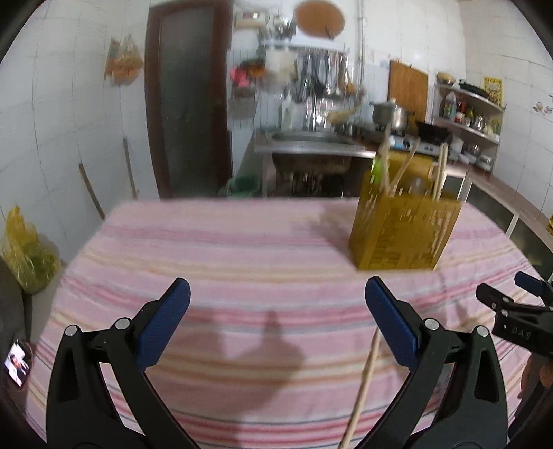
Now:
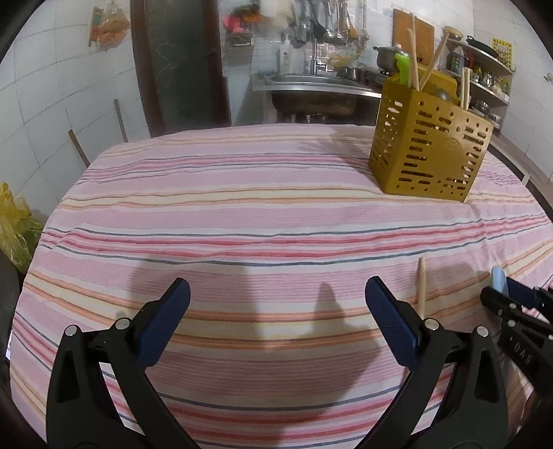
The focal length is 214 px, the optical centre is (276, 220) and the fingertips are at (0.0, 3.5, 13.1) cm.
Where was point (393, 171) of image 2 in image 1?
[366, 253]
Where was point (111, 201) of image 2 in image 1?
[134, 264]
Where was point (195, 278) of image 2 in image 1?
[205, 335]
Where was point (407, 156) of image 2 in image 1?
[378, 241]
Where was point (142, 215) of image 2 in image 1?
[163, 283]
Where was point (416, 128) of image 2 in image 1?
[386, 220]
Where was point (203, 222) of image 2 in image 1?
[211, 294]
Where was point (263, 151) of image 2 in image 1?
[260, 231]
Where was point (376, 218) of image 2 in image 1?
[347, 294]
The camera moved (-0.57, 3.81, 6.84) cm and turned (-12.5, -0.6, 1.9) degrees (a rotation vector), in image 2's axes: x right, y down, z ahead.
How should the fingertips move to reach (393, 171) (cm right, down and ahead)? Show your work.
In image 1: (366, 253)
Lens distortion: too large to triangulate
Depth by eye ≈ 21.2 cm
Right of the camera ≈ 13.3 cm
Down from the camera ≈ -5.5 cm
From the fingertips = (right, down, depth) - fingertips = (13.3, -5.5, 21.2) - (0.0, 3.5, 13.1) = (13.3, -9.0, 8.1) cm
Between the fingers? no
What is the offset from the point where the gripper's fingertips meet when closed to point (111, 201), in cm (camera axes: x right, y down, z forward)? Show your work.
In image 1: (134, 264)
Lens distortion: too large to triangulate
Depth by eye ≈ 21.3 cm
Right of the camera ≈ -21.1 cm
Down from the camera ≈ -2.3 cm
From the fingertips = (right, down, depth) - fingertips = (-21.1, -2.3, 21.3) - (0.0, 3.5, 13.1) = (-21.1, -5.8, 8.2) cm
Between the fingers? no
